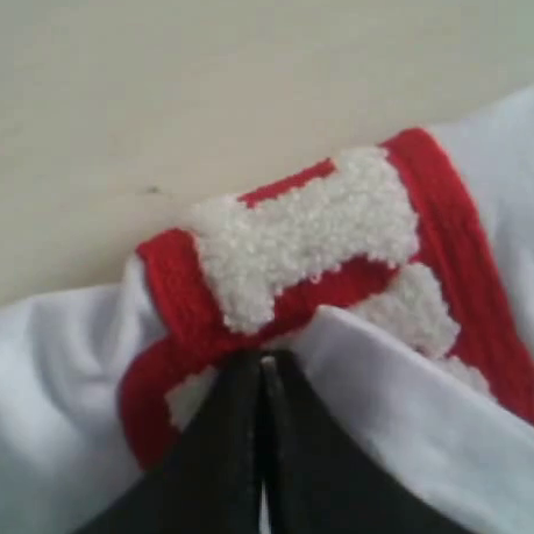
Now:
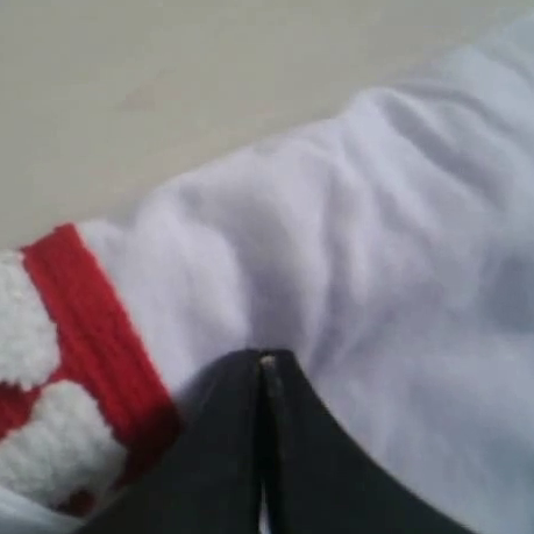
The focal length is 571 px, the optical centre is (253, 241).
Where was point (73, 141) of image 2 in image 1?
[379, 71]
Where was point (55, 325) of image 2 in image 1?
[417, 216]
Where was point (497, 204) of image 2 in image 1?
out of view
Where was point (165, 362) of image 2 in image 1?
[501, 261]
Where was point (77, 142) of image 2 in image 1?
[382, 72]
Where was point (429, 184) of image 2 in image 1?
out of view
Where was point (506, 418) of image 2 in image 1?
out of view
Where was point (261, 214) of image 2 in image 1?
out of view
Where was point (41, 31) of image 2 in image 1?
out of view
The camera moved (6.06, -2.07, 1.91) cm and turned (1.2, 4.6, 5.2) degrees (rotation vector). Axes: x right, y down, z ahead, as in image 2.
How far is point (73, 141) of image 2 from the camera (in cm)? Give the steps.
In image 1: (379, 71)
Lens distortion: small
Without the rotation = (379, 71) rotated by (-1.2, -4.6, -5.2) degrees = (316, 78)
Parallax in x = 316 - 73 = 243 px
Pixels from centre = 316 - 253 = 63 px
Depth = (focal length × move right - pixels from centre × move ahead) / parallax = (571 × 6.06 - 63 × 1.91) / 243 = (3460.26 - 120.33) / 243 = 3339.93 / 243 = 13.7 cm
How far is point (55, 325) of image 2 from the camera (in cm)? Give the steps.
In image 1: (417, 216)
Lens distortion: small
Without the rotation = (417, 216) rotated by (-1.2, -4.6, -5.2) degrees = (366, 216)
Parallax in x = 366 - 55 = 311 px
Pixels from centre = 366 - 253 = 113 px
Depth = (focal length × move right - pixels from centre × move ahead) / parallax = (571 × 6.06 - 113 × 1.91) / 311 = (3460.26 - 215.83) / 311 = 3244.43 / 311 = 10.4 cm
